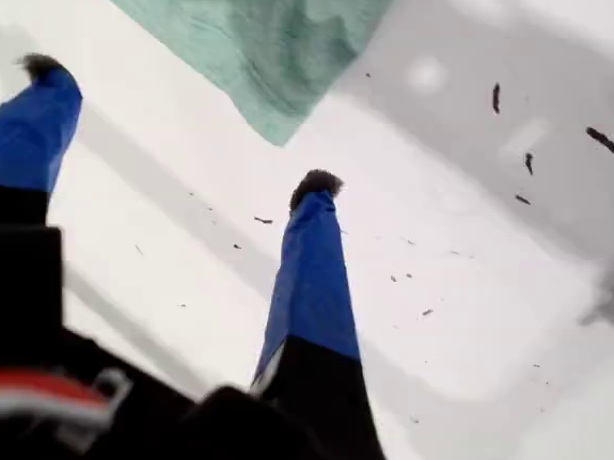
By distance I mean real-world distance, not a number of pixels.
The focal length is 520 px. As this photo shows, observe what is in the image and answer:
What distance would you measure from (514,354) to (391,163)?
113 mm

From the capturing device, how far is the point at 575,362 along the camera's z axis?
24.1 cm

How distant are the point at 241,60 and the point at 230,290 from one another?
0.14 meters

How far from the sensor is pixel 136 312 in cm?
36.2

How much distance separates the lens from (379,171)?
0.713 feet

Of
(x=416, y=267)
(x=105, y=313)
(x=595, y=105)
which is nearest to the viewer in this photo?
(x=595, y=105)

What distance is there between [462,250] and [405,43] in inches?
3.59

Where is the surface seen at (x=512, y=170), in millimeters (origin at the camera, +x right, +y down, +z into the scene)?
(76, -22, 196)

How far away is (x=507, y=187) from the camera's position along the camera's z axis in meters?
0.20

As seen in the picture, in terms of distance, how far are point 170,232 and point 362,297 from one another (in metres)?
0.12

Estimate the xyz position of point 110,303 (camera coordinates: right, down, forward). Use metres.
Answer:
(-0.139, 0.052, 0.368)

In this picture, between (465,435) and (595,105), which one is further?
(465,435)

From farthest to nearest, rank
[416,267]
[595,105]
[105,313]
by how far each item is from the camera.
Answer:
[105,313] → [416,267] → [595,105]

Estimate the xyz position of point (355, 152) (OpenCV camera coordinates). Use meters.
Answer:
(0.020, -0.032, 0.216)

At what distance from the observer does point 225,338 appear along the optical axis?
1.103 feet

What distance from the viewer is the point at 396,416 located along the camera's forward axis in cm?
31.5

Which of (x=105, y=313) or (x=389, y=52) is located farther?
(x=105, y=313)

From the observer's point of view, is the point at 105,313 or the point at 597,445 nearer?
the point at 597,445

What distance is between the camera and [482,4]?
16.7 centimetres

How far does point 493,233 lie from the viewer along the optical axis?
215 millimetres

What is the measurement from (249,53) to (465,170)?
96 millimetres

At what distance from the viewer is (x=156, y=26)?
0.22 metres
